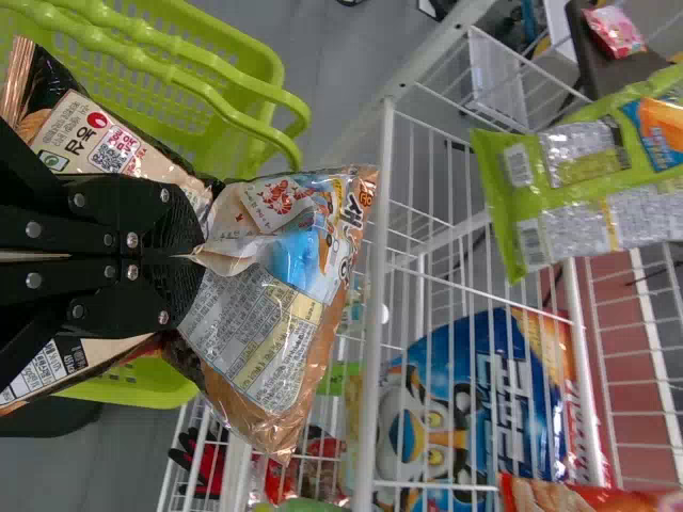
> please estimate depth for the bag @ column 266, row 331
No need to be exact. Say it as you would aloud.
seventeen centimetres
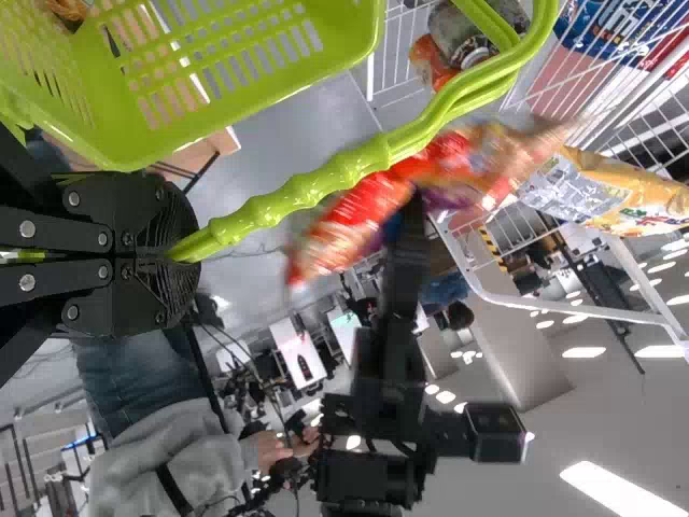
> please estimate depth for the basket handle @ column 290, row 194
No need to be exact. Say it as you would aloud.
seventeen centimetres
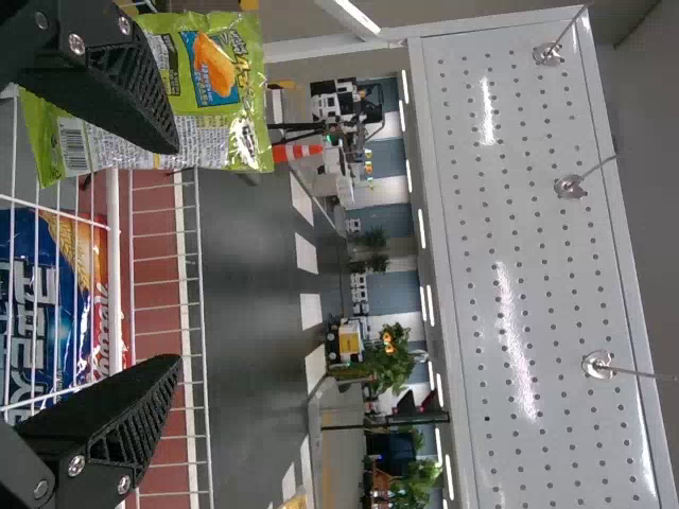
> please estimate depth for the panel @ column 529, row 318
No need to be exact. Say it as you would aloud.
forty-one centimetres
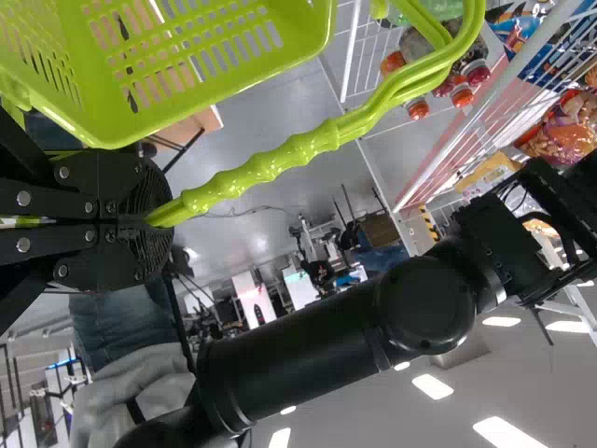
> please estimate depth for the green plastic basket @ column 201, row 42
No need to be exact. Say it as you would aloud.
thirty-two centimetres
